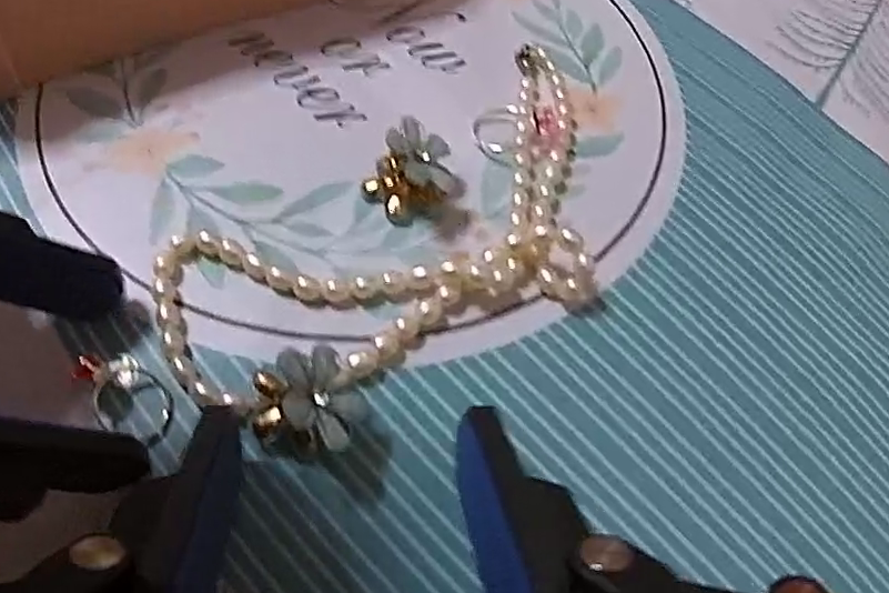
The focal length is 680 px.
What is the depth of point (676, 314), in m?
0.149
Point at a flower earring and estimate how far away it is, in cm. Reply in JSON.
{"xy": [410, 180], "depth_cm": 15.9}
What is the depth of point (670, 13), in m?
0.215
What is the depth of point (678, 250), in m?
0.160
